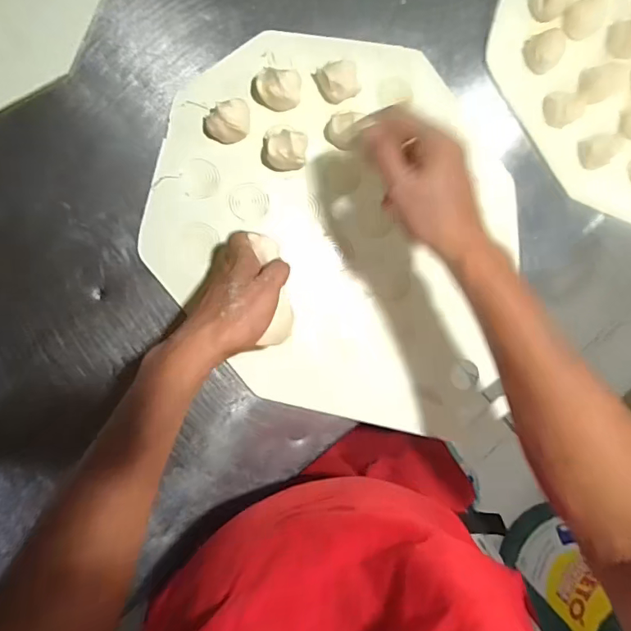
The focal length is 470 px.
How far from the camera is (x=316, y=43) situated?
519 millimetres

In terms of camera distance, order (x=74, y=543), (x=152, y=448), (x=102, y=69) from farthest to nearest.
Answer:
1. (x=102, y=69)
2. (x=152, y=448)
3. (x=74, y=543)

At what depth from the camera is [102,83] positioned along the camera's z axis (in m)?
0.505

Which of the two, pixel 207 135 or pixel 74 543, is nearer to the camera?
pixel 74 543

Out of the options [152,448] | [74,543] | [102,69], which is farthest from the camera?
[102,69]

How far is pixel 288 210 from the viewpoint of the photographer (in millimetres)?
532

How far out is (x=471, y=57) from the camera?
0.542 m

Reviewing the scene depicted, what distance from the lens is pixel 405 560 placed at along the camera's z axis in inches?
11.93

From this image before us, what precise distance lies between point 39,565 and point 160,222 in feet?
1.078

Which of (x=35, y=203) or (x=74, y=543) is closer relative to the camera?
(x=74, y=543)

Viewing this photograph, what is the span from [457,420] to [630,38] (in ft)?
1.739

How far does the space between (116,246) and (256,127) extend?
200mm

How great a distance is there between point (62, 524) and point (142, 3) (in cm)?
50.0

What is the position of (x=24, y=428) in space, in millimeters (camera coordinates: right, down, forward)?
(-307, 117, 536)

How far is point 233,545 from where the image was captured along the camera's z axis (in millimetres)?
409

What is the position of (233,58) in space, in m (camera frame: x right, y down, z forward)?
(-0.092, -0.291, 0.517)

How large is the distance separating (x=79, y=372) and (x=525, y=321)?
45.4 cm

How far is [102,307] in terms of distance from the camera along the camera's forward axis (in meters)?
0.527

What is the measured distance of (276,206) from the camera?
0.531 m

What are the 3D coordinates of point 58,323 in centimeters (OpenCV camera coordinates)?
(-27.2, 0.6, 52.6)

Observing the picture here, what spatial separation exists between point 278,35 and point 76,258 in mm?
333

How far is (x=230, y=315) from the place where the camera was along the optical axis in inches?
14.88

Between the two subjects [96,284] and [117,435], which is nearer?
[117,435]
